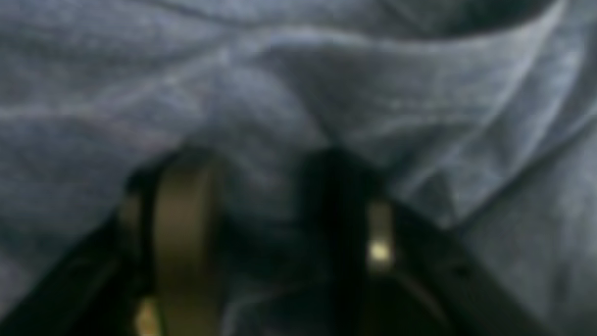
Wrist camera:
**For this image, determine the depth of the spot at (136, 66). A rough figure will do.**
4 inches, roughly.

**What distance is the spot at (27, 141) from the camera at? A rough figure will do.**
Approximately 4 inches.

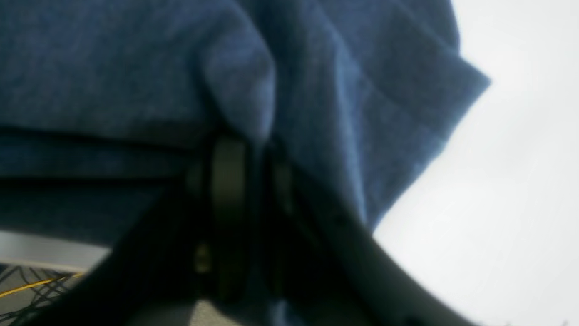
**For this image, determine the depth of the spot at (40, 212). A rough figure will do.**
4 inches, roughly.

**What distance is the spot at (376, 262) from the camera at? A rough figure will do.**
Approximately 3 inches.

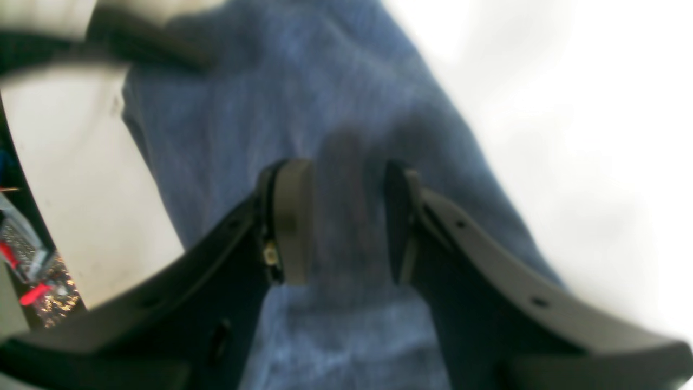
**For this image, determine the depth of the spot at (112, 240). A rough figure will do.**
8 inches, roughly.

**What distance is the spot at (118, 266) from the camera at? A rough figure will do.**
Approximately 8 inches.

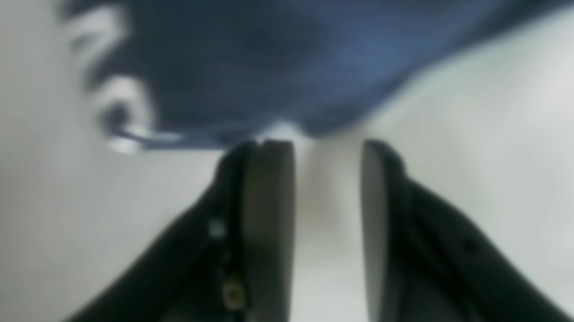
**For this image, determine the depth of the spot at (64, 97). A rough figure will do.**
8 inches, roughly.

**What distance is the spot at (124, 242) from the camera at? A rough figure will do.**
Approximately 7 inches.

